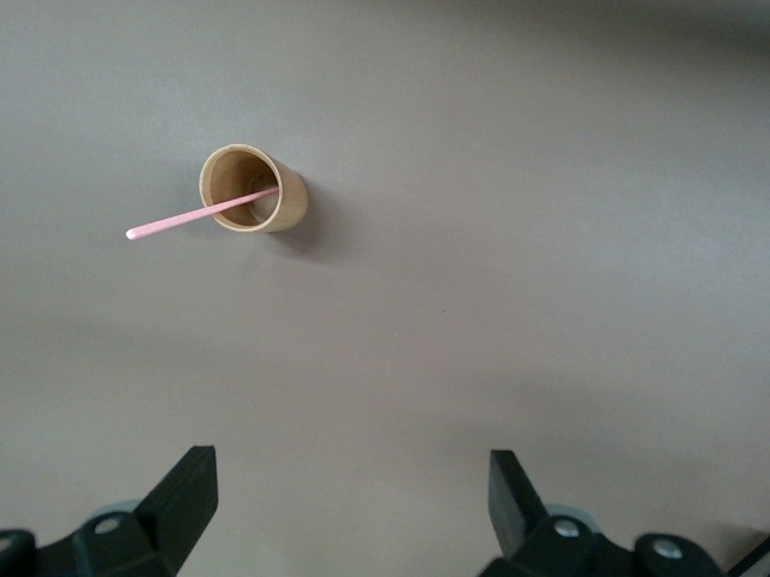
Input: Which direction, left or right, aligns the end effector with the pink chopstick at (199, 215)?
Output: Left
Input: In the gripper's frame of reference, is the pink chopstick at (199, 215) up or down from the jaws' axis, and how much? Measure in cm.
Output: 9.7 cm up
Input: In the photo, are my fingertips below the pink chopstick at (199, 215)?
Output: Yes
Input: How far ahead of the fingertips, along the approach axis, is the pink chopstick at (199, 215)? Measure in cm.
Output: 27.8 cm
